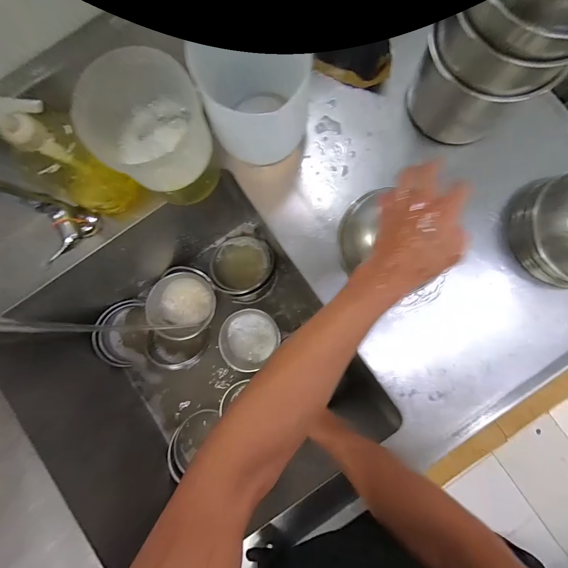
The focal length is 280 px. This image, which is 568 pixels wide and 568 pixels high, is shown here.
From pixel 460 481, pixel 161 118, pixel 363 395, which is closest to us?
pixel 161 118

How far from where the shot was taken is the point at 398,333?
0.455m

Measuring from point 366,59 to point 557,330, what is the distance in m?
0.528

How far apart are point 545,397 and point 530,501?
43.4 cm

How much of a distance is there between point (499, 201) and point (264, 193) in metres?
0.392

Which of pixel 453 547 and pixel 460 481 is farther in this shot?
pixel 460 481

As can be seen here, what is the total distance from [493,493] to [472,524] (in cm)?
132.3

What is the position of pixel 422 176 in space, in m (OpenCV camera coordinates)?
(0.151, -0.117, 0.307)

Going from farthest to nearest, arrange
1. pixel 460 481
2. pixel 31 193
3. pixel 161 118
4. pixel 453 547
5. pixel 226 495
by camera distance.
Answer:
pixel 460 481 > pixel 161 118 > pixel 31 193 > pixel 453 547 > pixel 226 495

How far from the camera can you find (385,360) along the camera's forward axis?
45.2 cm

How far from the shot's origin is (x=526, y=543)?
117.5 cm

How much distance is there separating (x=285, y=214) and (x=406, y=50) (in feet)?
1.109

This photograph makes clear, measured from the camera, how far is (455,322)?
45.3 centimetres

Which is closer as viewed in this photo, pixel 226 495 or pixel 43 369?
pixel 226 495

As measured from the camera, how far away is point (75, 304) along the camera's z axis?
59.6cm

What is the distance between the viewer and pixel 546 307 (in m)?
0.444

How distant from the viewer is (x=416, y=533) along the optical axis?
0.305 m

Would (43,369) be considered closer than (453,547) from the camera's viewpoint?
No

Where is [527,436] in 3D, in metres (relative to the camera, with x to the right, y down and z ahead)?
(1.062, 0.666, 1.229)

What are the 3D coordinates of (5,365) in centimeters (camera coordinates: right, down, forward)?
(-49.1, 14.4, 49.7)

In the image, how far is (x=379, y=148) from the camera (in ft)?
1.525

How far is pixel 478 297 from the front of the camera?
0.457 m

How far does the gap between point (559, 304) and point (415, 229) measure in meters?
0.352
